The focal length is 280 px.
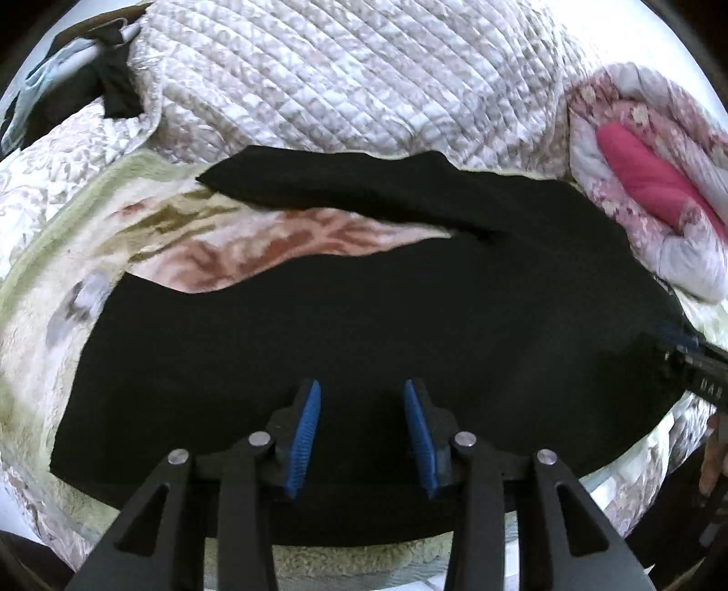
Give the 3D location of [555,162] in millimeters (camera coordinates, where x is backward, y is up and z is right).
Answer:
(-453, 340, 444)

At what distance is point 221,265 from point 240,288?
0.216 ft

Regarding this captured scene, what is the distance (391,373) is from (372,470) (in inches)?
2.01

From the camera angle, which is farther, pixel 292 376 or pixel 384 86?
pixel 384 86

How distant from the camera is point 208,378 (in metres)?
0.128

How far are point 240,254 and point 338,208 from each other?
4.28 inches

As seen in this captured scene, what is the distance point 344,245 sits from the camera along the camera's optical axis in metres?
0.227

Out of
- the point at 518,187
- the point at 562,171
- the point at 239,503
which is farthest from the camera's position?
the point at 562,171

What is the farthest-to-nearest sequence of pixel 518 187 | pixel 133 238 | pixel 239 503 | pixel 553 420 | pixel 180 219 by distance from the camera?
pixel 518 187
pixel 180 219
pixel 133 238
pixel 553 420
pixel 239 503

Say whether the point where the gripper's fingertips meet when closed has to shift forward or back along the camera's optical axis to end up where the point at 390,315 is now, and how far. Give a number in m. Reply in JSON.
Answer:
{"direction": "forward", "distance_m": 0.038}

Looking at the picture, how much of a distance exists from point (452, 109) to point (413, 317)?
42.7 centimetres

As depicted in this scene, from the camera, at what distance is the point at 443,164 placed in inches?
12.86

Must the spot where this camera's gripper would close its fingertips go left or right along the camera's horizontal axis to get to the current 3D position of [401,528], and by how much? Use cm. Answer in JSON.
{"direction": "right", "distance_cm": 1.8}

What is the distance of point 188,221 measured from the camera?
0.759 ft

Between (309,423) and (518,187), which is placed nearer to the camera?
(309,423)

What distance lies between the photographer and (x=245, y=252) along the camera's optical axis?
0.235 meters

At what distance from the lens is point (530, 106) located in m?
0.371

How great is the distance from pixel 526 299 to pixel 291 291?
0.556 feet

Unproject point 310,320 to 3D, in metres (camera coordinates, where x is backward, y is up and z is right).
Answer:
(-0.161, -0.005, -0.029)

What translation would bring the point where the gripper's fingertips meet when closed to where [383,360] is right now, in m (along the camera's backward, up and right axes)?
(-0.016, 0.009, 0.013)

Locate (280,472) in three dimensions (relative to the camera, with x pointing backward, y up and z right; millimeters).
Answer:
(-67, -45, -22)

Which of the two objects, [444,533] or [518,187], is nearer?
[444,533]

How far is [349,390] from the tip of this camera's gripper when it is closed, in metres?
0.007

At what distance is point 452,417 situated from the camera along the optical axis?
3.53 inches

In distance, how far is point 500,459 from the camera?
0.069 metres

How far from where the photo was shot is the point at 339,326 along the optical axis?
0.524ft

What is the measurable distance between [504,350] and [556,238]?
19.3 cm
